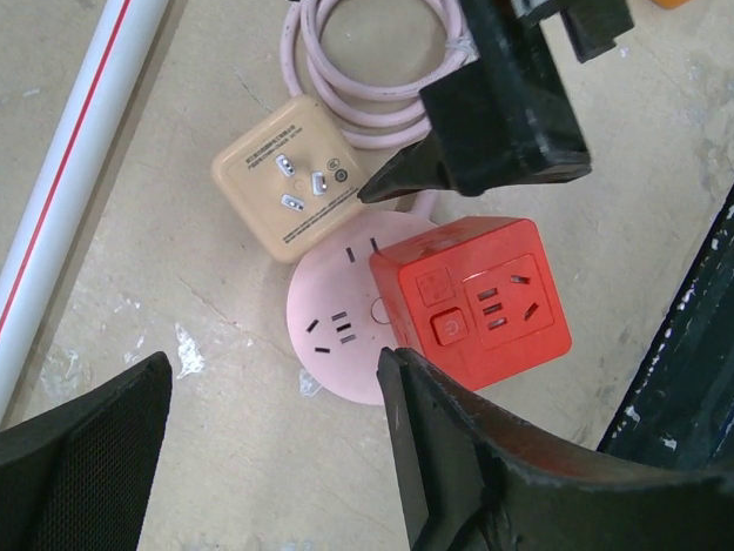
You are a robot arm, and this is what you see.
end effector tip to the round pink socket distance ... 11 cm.
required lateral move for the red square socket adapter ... Right.
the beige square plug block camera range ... 21 cm.
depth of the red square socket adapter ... 20 cm.
